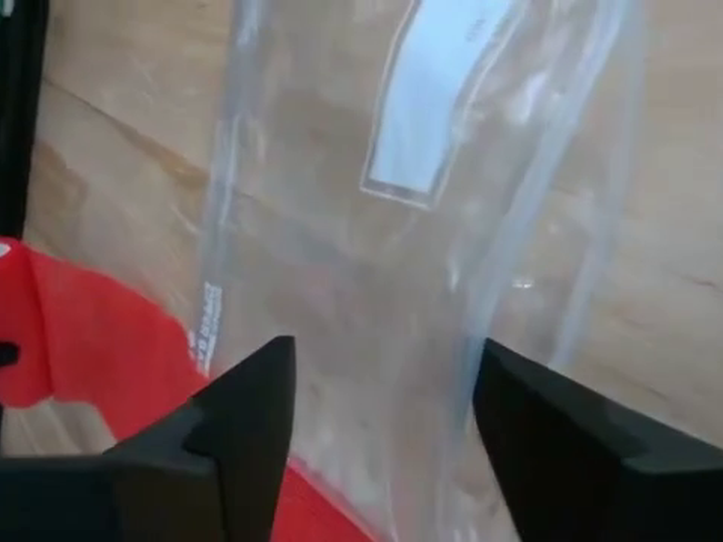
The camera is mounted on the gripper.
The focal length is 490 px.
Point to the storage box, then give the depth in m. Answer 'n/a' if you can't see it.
n/a
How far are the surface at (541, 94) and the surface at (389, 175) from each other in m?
0.050
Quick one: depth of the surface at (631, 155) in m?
0.113
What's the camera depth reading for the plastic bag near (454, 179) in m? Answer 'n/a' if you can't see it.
0.142
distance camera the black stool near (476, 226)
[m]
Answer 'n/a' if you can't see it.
n/a
